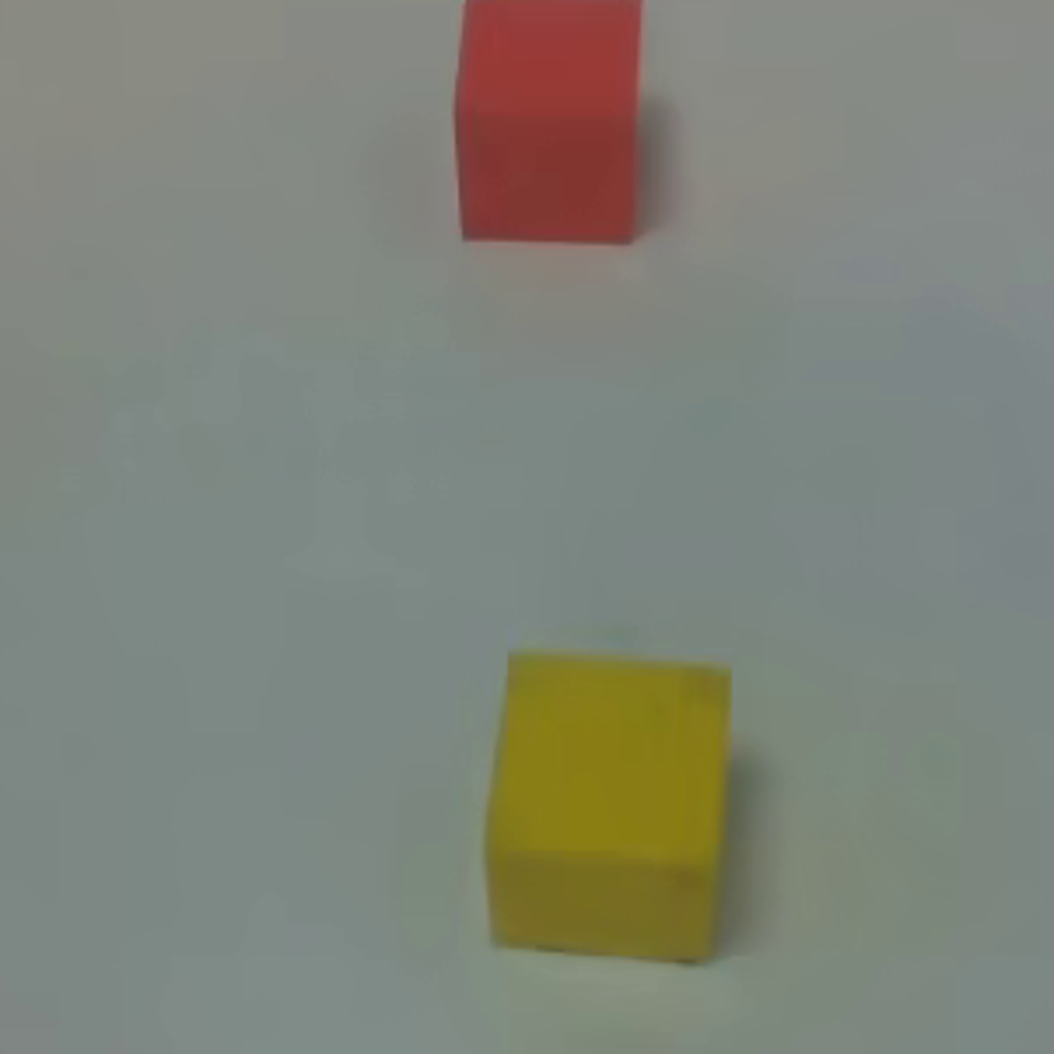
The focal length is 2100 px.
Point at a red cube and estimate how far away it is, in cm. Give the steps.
Pixel: (544, 113)
Edge pixels: (456, 113), (638, 116)
Size in pixels = sqrt((638 - 456)^2 + (116 - 113)^2) = 182 px
Real size: about 4.0 cm
Distance from the camera = focal length * real size / size in pixels = 2100 * 4.0 / 182 = 46.2 cm
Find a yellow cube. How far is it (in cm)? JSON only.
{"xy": [611, 807], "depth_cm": 36.1}
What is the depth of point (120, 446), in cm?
46.5
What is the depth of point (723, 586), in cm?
43.4
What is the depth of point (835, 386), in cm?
46.4
